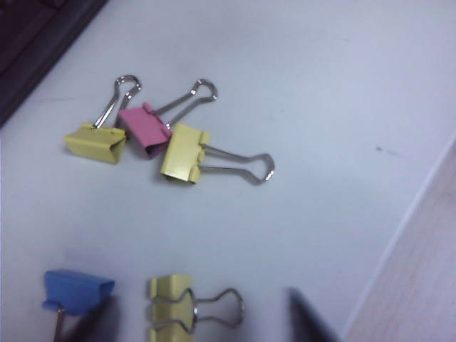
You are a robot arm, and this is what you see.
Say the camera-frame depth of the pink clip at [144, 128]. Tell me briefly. Roughly 14.9 centimetres.
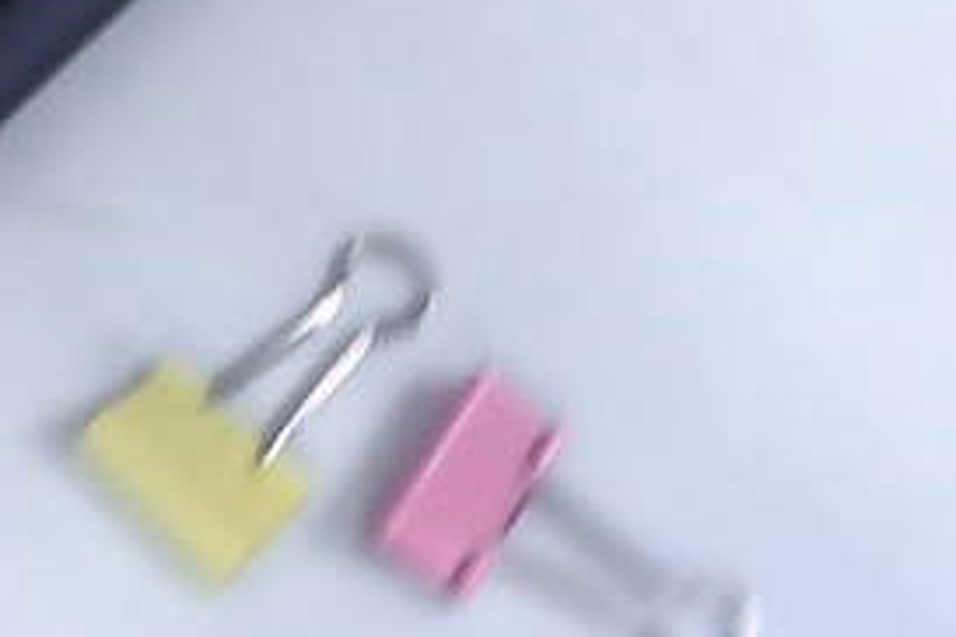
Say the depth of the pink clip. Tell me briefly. Roughly 19.6 centimetres.
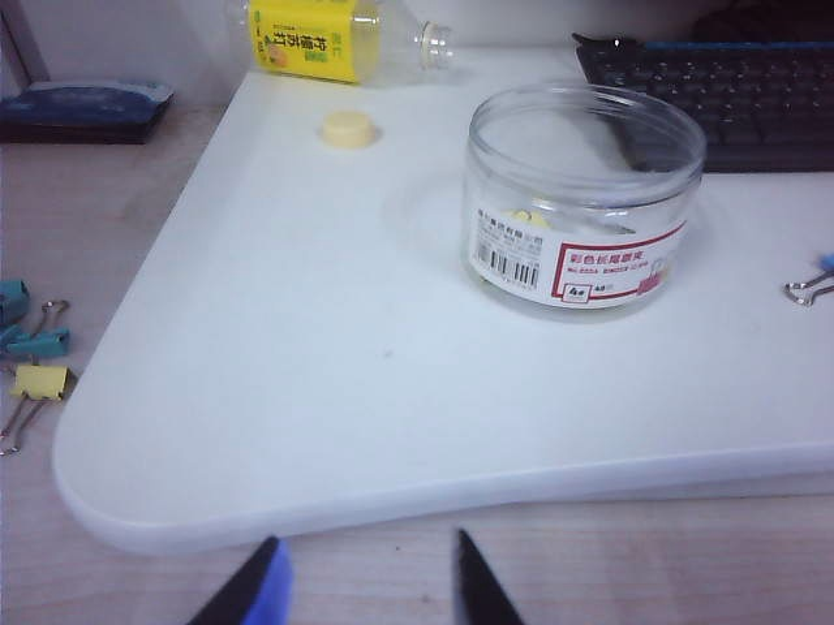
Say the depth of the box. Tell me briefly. Roughly 21.5 centimetres.
